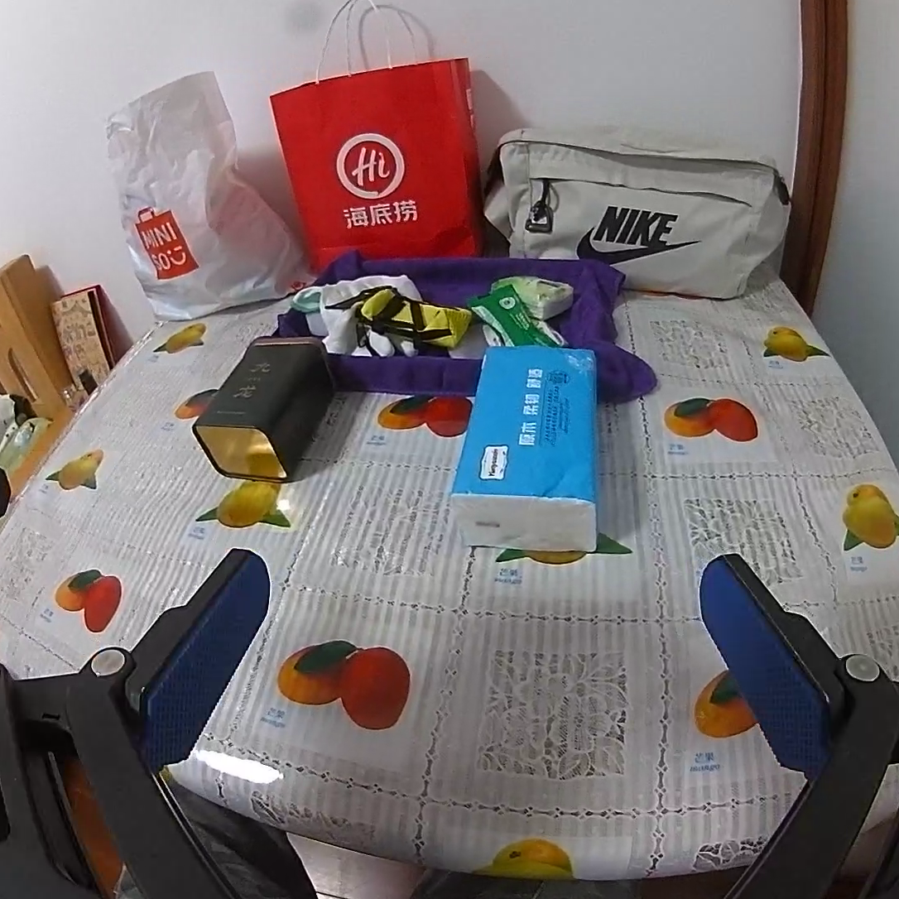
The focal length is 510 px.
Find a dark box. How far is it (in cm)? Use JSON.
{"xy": [266, 411], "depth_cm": 36.4}
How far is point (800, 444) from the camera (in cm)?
37.1
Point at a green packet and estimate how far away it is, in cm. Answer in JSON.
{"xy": [500, 307], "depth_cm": 51.4}
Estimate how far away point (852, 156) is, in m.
0.504
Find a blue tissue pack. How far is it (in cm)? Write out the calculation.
Location: (523, 487)
Edge pixels: (463, 448), (595, 448)
Size in pixels = 595 - 463 = 132 px
Real size ≈ 8.4 cm
Depth = focal length · real size / size in pixels = 510 · 8.4 / 132 = 32.5 cm
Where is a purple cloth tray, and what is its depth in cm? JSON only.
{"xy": [449, 281], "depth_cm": 60.2}
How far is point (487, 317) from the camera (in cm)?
50.4
